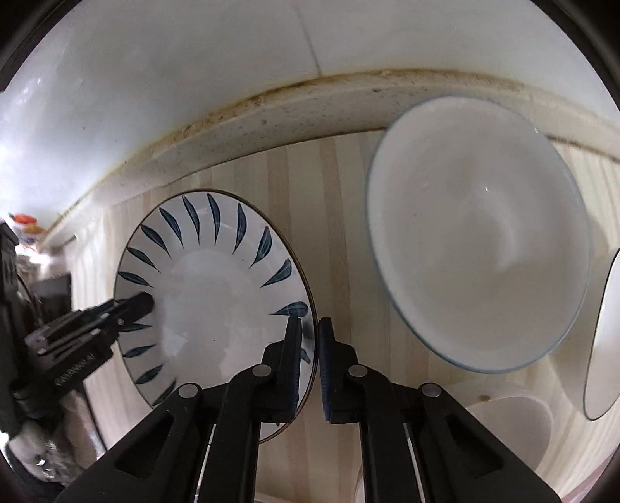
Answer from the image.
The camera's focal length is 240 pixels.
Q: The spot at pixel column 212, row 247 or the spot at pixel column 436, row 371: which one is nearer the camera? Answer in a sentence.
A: The spot at pixel column 436, row 371 is closest.
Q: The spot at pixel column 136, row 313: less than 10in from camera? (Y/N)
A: Y
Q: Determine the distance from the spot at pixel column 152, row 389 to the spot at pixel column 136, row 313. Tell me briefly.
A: Close to 2.5in.
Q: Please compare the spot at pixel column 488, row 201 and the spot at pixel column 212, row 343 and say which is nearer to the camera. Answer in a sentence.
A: The spot at pixel column 488, row 201 is closest.
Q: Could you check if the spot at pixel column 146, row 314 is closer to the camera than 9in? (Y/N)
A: Y
